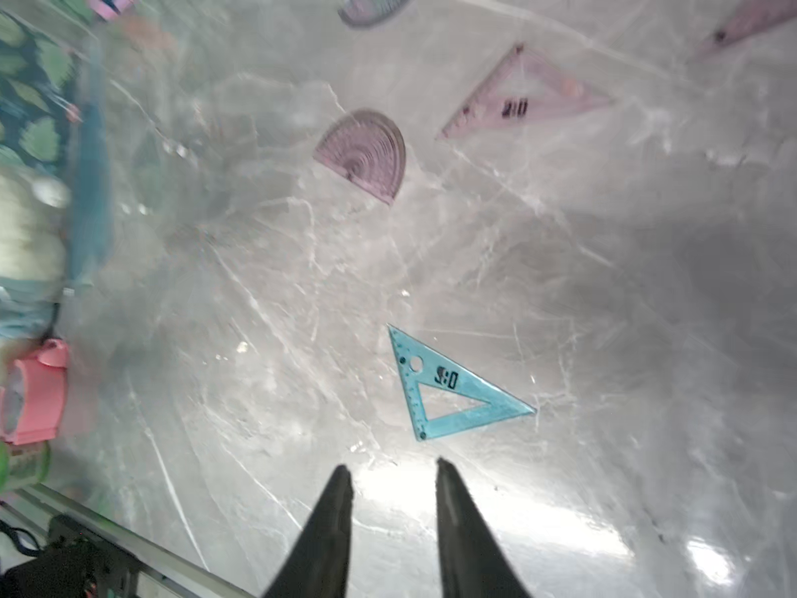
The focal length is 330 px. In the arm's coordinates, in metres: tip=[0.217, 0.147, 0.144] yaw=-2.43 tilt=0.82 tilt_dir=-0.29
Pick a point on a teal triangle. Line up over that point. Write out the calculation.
Teal triangle: at (447, 380)
Spot straight below the gripper: (492, 418)
Offset right in the image ≈ -0.028 m
Offset up in the image ≈ 0.021 m
Image right, in the arm's axes = (cos(yaw), sin(yaw)) = (cos(-2.43), sin(-2.43)) = (-0.757, -0.653)
Image up, in the arm's axes = (-sin(yaw), cos(yaw)) = (0.653, -0.757)
Move = offset right * image right + offset up * image up = -0.028 * (-0.757, -0.653) + 0.021 * (0.653, -0.757) = (0.035, 0.002) m
Goal = tip + move = (0.217, 0.147) + (0.035, 0.002) = (0.252, 0.149) m
Distance to move = sqrt(0.035^2 + 0.002^2) = 0.035 m
Lined up before moving (within 0.02 m)? 0.035 >= 0.02, so no
